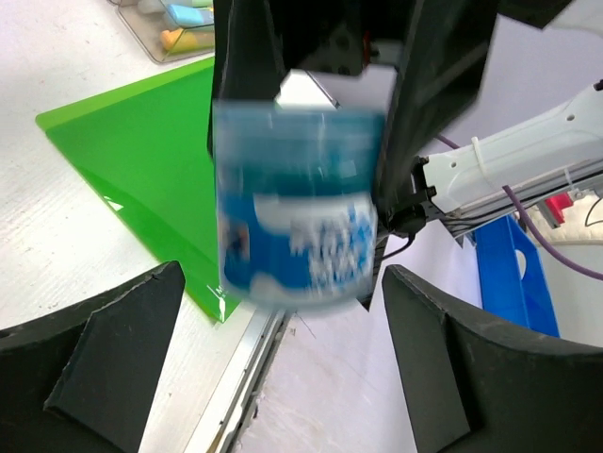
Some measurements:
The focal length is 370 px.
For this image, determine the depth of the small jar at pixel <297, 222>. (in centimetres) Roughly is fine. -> Around 12 centimetres.
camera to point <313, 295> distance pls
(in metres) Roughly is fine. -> Around 0.12 metres.
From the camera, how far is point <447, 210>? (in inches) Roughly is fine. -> Around 18 inches.
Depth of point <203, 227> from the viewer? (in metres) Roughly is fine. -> Around 0.39 metres.
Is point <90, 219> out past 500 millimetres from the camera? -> No.
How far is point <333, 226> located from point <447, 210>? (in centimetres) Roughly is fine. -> Around 39 centimetres.
